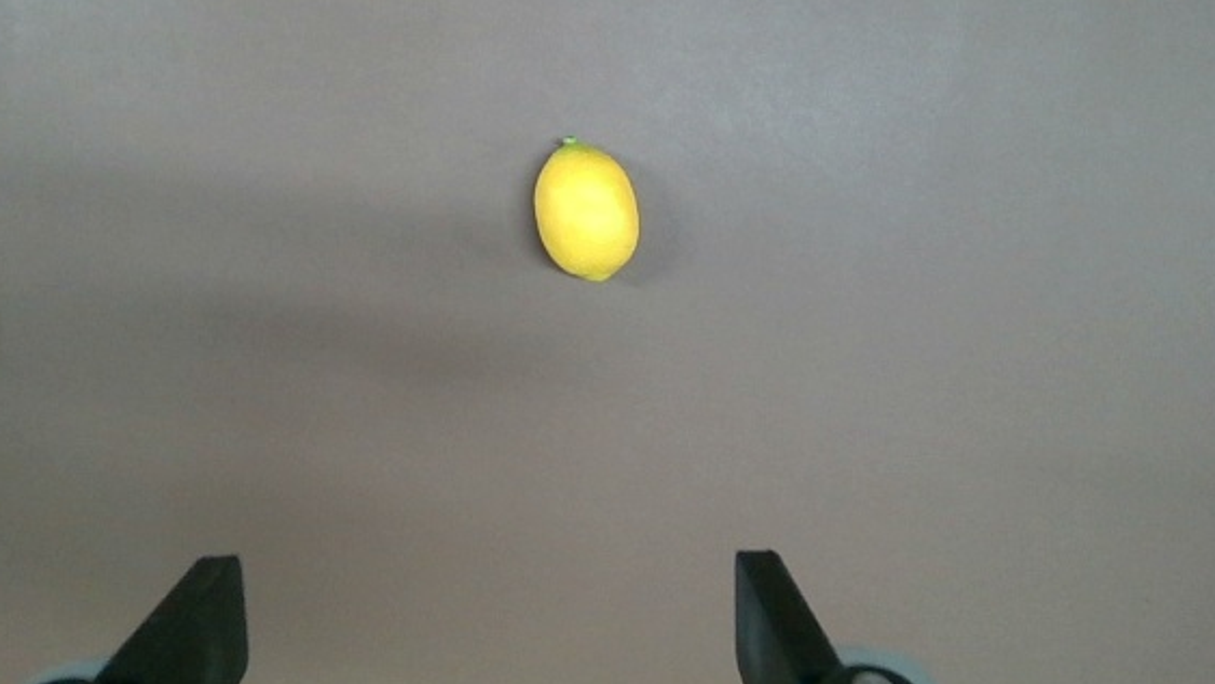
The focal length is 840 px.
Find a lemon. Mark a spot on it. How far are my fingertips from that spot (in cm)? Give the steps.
Where the fingertips would meet: pixel (491, 564), depth ≈ 16.4 cm
Lemon: pixel (588, 203), depth ≈ 50.5 cm
Forward = object depth − fingertip depth = 50.5 − 16.4 = 34.1 cm
Right of the fingertips ≈ 3.6 cm
Down from the fingertips ≈ -9.4 cm
Distance = √(forward² + right² + down²) = √(34.1² + 3.6² + (-9.4)²) = 35.6 cm
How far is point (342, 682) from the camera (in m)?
0.625
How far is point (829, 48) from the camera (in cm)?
54.5
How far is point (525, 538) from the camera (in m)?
0.602
